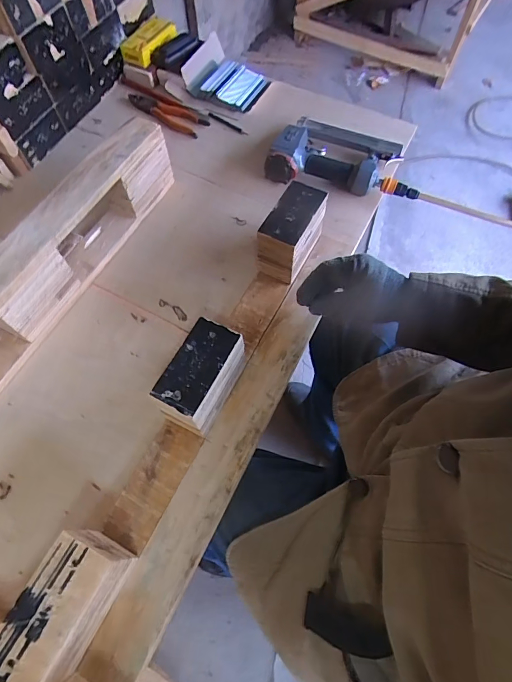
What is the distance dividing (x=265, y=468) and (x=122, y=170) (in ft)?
1.63

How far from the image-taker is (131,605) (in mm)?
417

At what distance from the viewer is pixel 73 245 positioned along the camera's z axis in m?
0.63

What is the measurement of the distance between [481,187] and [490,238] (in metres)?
0.27

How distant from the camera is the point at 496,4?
2.02 meters

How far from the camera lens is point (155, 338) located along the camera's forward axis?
0.58 meters

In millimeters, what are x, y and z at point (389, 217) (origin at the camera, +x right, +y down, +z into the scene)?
(464, -429, 1333)

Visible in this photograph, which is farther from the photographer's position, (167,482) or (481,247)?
(481,247)

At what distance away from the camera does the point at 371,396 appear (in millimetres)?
571

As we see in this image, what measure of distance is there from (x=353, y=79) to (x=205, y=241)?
4.541 feet

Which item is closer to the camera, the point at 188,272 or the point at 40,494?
the point at 40,494

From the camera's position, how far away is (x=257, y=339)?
56.6 centimetres

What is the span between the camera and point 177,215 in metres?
0.67

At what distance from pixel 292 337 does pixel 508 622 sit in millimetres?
415

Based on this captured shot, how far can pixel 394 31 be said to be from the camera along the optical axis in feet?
5.76

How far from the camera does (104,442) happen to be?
51.0cm

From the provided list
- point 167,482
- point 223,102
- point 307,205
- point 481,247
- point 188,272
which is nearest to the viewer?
point 167,482

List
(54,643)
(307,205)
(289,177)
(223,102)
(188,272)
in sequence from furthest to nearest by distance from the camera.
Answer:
(223,102)
(289,177)
(188,272)
(307,205)
(54,643)

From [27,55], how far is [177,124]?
256mm

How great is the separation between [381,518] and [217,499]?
0.19m

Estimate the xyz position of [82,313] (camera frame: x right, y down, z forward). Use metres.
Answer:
(-0.269, -0.043, 0.596)

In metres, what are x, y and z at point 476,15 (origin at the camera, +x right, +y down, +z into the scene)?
(0.994, -1.469, 1.732)

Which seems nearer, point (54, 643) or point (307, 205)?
point (54, 643)
